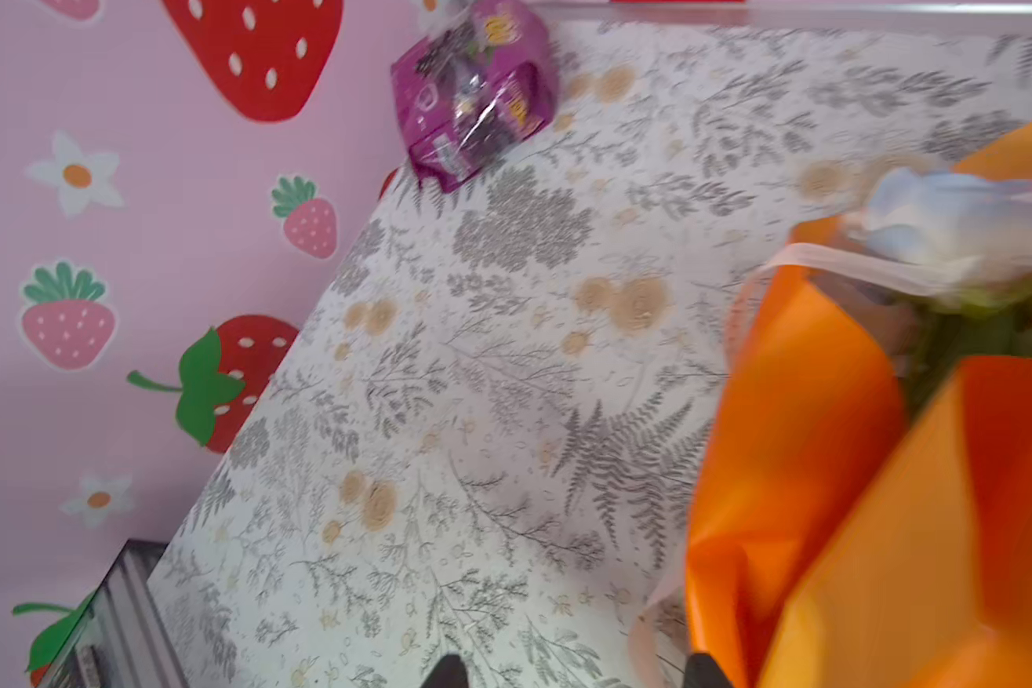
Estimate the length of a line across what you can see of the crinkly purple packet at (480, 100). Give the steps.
Actual span ≈ 12.4 cm
Edge pixels: (435, 36), (512, 144)
Apparent span = sqrt((512 - 435)^2 + (144 - 36)^2) = 133 px
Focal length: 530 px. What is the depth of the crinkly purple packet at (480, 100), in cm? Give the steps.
Depth = focal length * actual span / apparent span = 530 * 12.4 / 133 = 49.4 cm
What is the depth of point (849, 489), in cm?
21.6
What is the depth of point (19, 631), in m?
0.563
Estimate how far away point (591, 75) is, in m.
0.502
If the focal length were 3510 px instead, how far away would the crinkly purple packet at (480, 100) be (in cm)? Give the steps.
Depth = focal length * actual span / apparent span = 3510 * 12.4 / 133 = 327.2 cm
